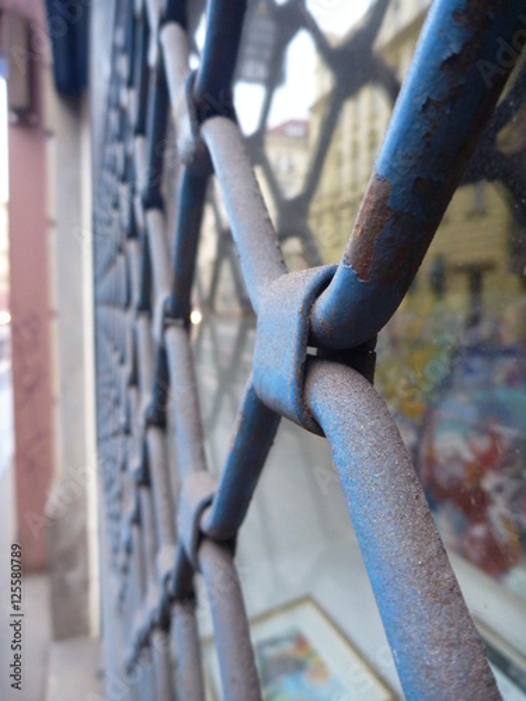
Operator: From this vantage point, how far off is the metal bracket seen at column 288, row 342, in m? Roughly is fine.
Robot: 0.21 m
